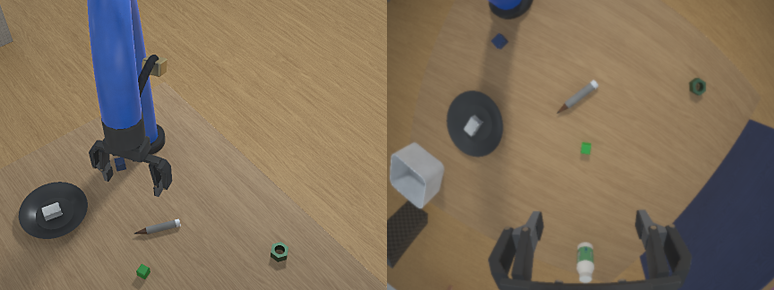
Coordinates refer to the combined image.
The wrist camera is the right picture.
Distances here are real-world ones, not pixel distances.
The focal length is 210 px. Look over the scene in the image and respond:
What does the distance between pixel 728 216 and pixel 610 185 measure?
424mm

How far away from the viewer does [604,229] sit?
497mm

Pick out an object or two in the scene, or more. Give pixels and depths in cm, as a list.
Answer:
- marker (578, 96): 37.8 cm
- bin (410, 179): 44.3 cm
- nut (701, 87): 36.8 cm
- block (473, 126): 39.3 cm
- bottle (586, 262): 44.6 cm
- cube (586, 148): 40.7 cm

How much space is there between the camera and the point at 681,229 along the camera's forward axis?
67.7 cm

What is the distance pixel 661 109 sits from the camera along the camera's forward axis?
396mm

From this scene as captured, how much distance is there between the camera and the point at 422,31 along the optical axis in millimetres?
897

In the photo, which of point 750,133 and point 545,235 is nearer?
point 545,235

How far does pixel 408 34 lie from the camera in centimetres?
89.4

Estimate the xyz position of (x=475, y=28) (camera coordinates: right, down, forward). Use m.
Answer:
(-0.220, -0.245, 0.348)

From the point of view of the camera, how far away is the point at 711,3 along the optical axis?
819 mm

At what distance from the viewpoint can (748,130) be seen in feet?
1.886

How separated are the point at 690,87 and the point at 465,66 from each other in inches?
18.67

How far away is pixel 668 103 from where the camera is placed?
39.1cm

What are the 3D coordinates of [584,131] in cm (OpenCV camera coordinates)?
(0.9, -2.7, 41.6)

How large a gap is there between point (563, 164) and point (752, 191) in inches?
22.30

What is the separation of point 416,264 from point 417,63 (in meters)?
2.273

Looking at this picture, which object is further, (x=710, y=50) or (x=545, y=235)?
(x=545, y=235)
